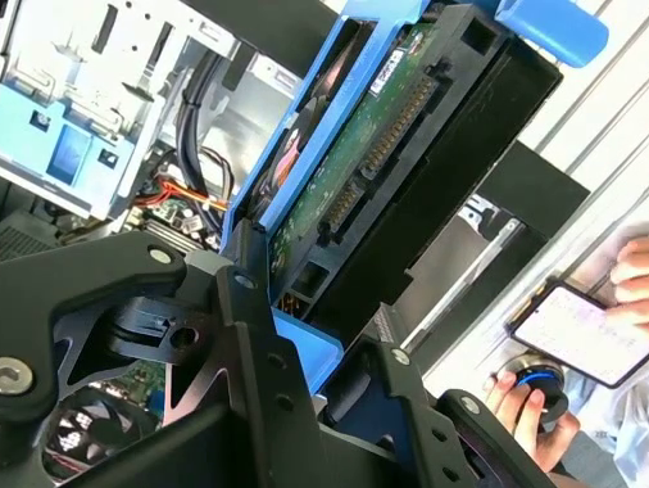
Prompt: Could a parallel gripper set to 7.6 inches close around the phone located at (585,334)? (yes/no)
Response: yes

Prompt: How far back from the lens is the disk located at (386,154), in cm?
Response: I'd estimate 12.6 centimeters.

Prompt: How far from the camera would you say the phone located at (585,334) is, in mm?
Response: Depth: 556 millimeters.

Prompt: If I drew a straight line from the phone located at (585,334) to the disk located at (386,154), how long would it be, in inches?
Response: My estimate is 21.5 inches.

